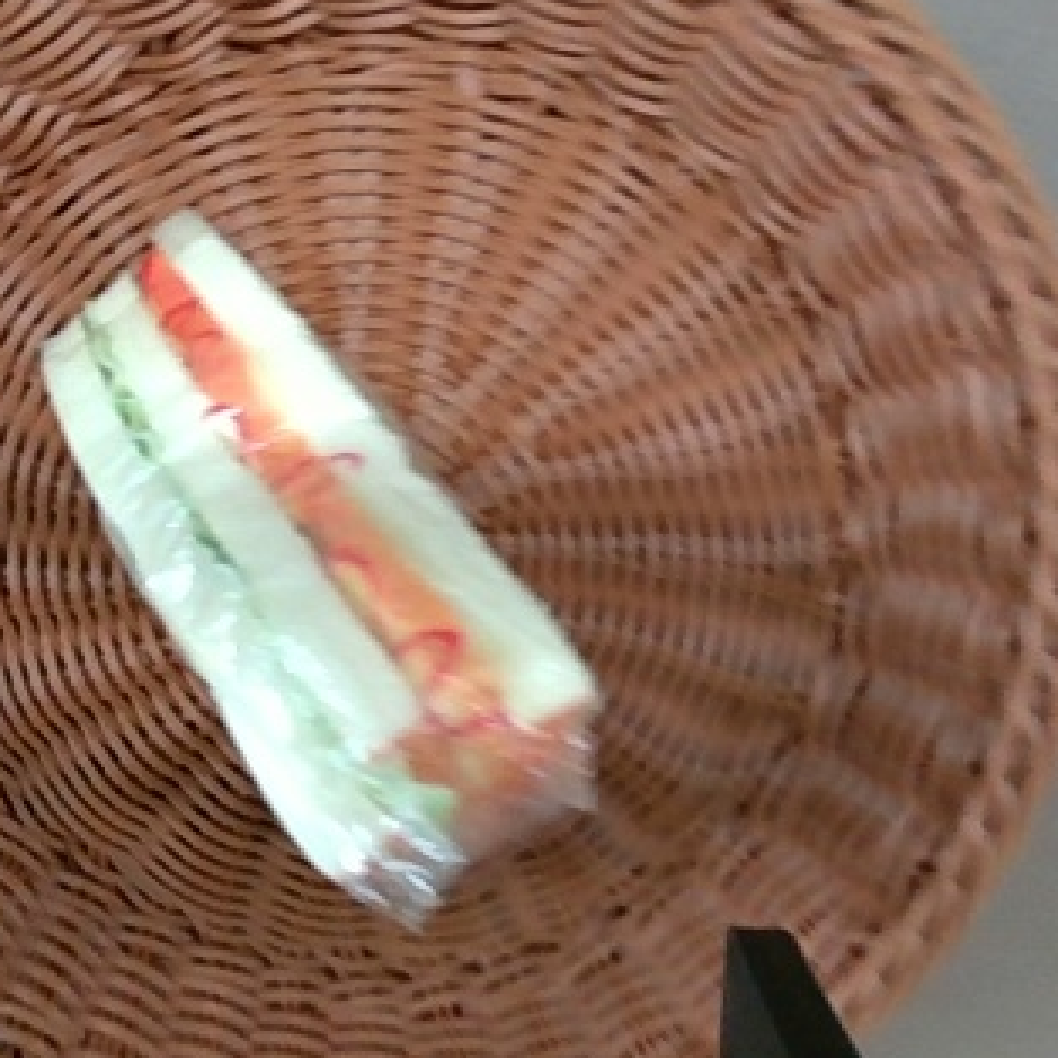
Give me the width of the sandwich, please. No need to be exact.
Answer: Around 0.05 m, I'd say.
